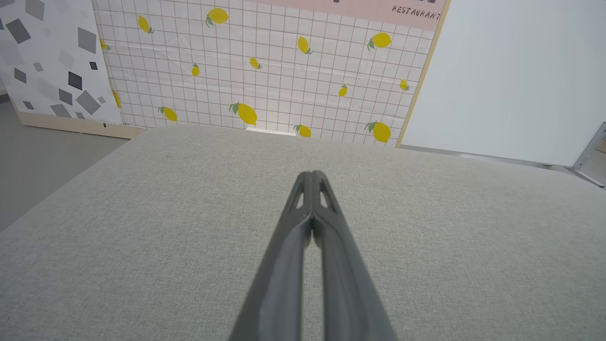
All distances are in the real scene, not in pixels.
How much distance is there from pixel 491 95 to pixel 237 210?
1.307m

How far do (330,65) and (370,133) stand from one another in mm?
339

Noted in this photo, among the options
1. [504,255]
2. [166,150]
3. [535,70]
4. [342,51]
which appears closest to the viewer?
[504,255]

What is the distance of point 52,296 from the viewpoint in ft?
0.601

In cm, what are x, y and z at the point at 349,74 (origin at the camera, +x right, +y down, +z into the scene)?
(18.0, -34.4, 89.5)

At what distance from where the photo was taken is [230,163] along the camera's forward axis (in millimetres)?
369

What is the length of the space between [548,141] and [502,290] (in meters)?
1.485

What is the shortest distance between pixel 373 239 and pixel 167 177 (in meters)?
0.291

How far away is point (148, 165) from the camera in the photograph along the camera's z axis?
35.5 centimetres

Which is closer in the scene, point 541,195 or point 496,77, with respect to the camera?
point 541,195

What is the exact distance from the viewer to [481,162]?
1.656 ft

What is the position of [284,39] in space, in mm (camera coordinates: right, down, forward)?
(-67, -452, 839)

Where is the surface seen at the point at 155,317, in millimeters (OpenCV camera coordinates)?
(-122, 129, 183)

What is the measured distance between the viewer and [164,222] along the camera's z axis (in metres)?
0.260

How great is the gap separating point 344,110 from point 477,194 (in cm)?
67.0

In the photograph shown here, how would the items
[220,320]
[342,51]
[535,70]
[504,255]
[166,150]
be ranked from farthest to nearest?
[535,70]
[342,51]
[166,150]
[504,255]
[220,320]

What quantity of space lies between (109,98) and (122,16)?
0.358m

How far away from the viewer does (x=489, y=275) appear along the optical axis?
24.4 cm

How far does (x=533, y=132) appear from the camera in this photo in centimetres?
115.9

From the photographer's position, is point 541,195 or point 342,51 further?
point 342,51

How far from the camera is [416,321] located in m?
0.202

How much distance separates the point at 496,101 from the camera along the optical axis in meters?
1.079

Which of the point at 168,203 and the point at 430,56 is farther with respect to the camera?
the point at 430,56
